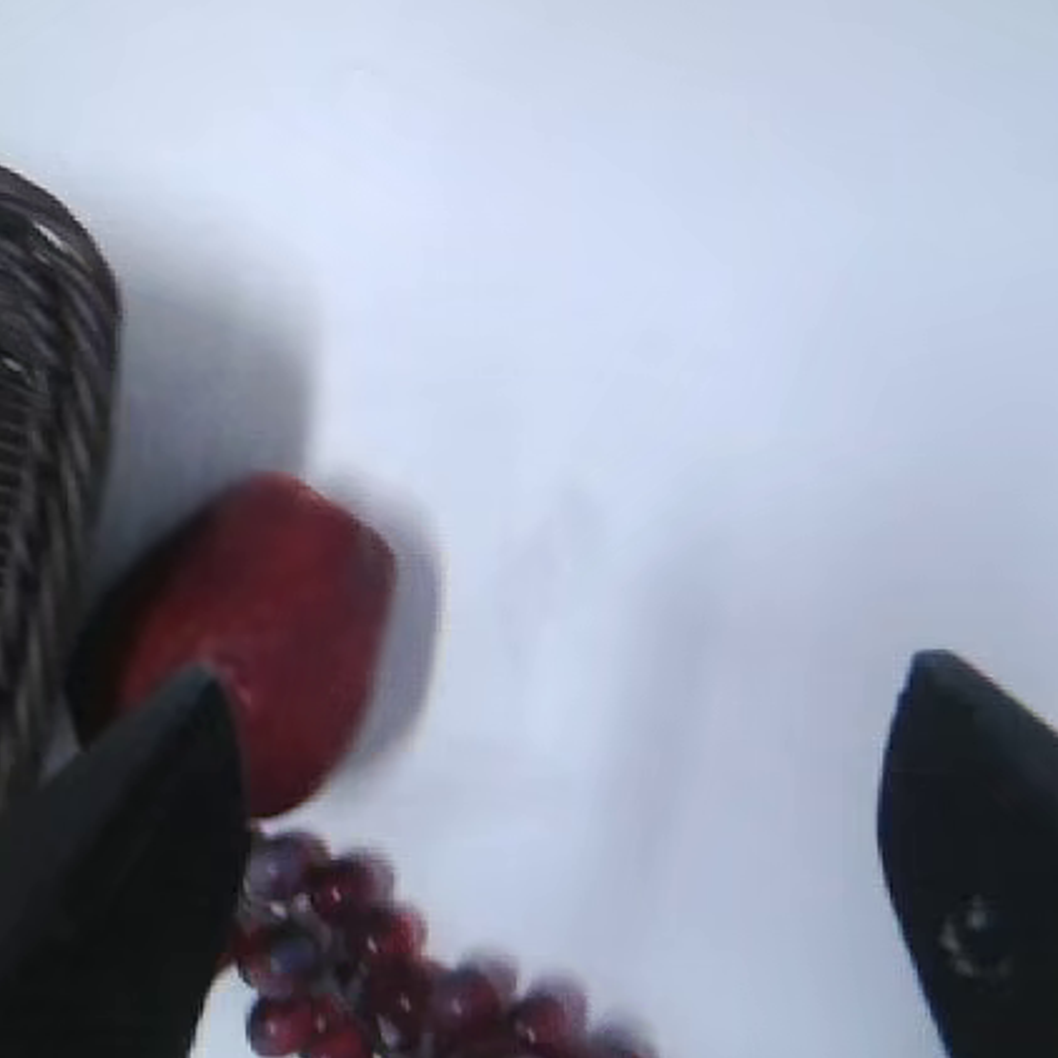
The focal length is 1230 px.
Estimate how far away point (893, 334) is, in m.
0.347
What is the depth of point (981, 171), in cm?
34.5
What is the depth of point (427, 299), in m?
0.343
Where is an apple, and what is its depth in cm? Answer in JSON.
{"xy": [259, 628], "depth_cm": 28.1}
